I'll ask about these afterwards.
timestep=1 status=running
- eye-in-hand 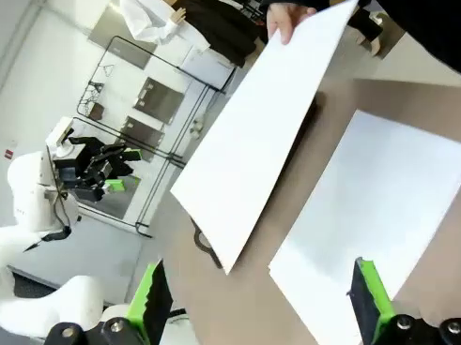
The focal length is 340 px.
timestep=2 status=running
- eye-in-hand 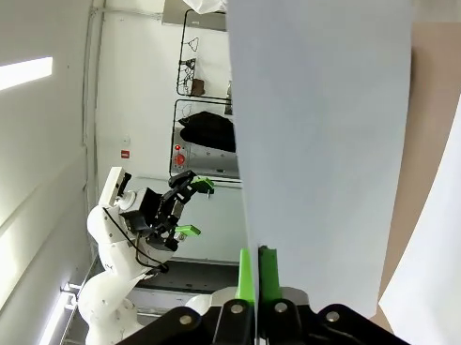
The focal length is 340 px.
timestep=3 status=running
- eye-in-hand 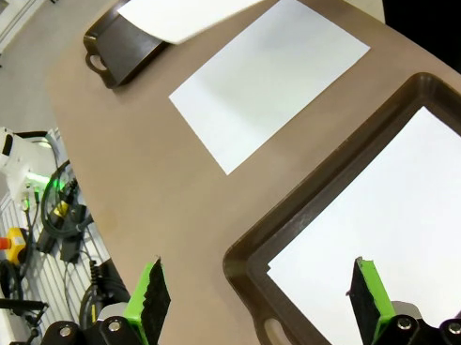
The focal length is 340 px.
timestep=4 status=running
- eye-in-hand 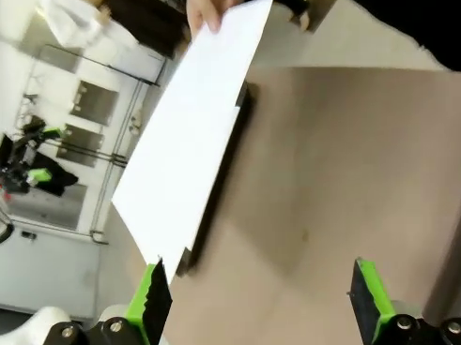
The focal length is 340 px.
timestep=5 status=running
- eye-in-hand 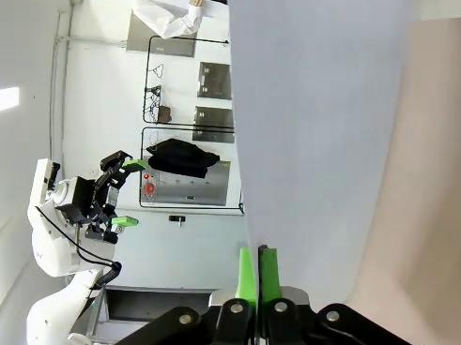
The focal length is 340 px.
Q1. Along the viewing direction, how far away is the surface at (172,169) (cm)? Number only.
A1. 416

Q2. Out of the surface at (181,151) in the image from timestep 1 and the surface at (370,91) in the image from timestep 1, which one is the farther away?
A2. surface at (181,151) in the image from timestep 1

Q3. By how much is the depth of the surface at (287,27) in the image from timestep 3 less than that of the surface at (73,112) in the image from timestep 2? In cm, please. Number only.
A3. 304

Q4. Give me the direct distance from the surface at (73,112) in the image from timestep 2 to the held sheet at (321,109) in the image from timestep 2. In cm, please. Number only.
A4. 397

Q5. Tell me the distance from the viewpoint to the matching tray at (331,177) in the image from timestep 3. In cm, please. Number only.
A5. 43

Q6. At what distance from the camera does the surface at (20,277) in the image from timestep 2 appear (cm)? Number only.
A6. 252

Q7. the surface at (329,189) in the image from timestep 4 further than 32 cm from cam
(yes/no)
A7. yes

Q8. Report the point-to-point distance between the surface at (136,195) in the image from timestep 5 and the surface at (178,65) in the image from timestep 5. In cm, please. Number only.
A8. 181

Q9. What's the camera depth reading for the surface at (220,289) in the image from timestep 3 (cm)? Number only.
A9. 45

